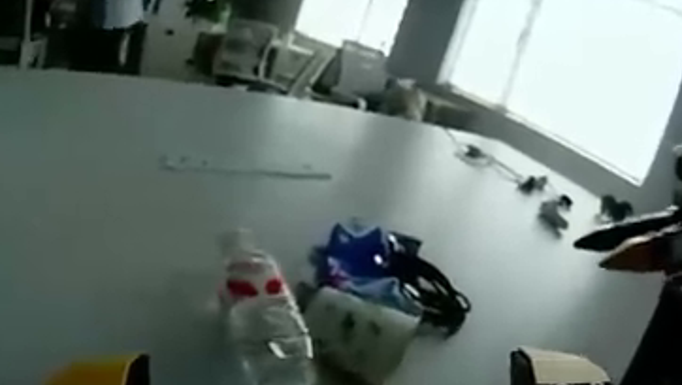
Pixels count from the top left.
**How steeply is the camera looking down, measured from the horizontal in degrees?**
21

